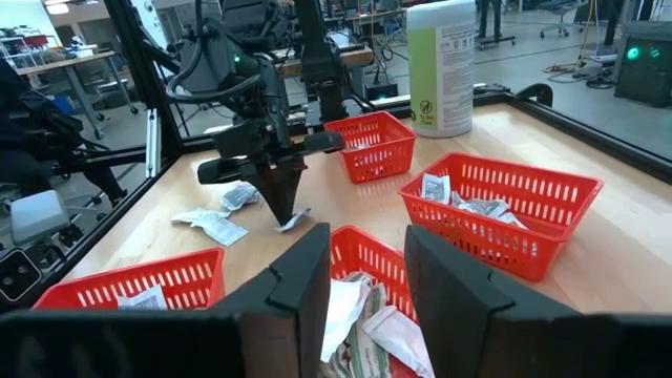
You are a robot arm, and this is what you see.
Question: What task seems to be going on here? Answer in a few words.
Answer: Sorting small packets into baskets

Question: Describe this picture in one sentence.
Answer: A black robot arm reaches down to small packets on a light wooden table with several red plastic baskets and a white and green container, while a gripper's dark fingers show in the foreground.

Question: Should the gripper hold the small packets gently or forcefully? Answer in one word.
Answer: Gently

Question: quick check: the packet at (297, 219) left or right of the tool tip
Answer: Left

